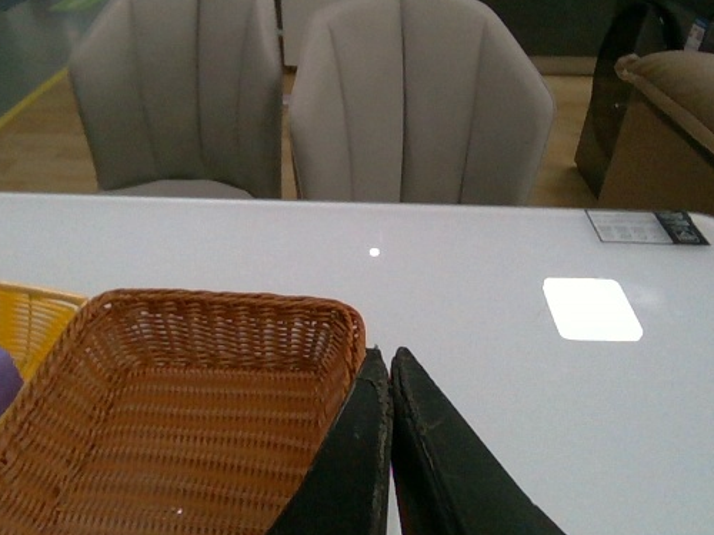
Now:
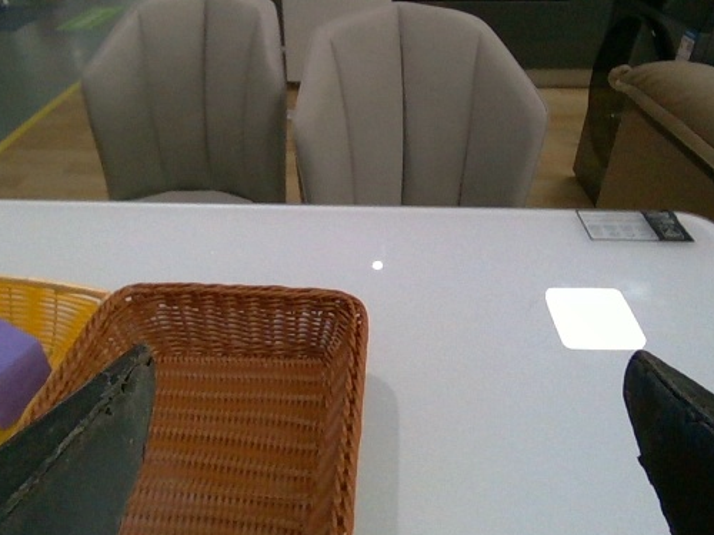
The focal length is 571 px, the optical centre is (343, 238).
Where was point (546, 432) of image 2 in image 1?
[555, 455]
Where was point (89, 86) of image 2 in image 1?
[76, 71]
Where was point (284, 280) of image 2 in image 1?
[276, 284]
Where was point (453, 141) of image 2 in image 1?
[455, 133]
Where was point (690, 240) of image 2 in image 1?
[705, 243]
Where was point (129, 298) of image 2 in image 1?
[108, 305]
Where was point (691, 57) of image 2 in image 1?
[701, 47]
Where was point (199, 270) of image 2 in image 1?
[186, 270]
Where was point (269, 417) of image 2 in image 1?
[257, 437]
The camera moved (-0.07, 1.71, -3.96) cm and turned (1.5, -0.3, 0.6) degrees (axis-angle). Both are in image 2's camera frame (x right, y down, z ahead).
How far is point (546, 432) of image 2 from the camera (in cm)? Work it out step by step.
In image 1: (555, 455)
Lens distortion: small
With the camera's turn undone = (555, 455) rotated by (-1.5, 0.3, -0.6) degrees = (563, 470)
Parallax in y = 470 − 432 = 38 px
Pixels from centre = 470 − 238 = 232 px
Depth = (focal length × move down − pixels from centre × move ahead) / parallax = (571 × 1.71 − 232 × (-3.96)) / 38 = (976.41 − (-918.72)) / 38 = 1895.13 / 38 = 49.9 cm
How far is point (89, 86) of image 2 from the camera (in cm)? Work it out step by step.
In image 1: (76, 71)
Lens distortion: small
With the camera's turn undone = (76, 71) rotated by (-1.5, 0.3, -0.6) degrees = (80, 90)
Parallax in x = 80 − 89 = -9 px, too small to triangulate
Depth ≈ 119.5 cm
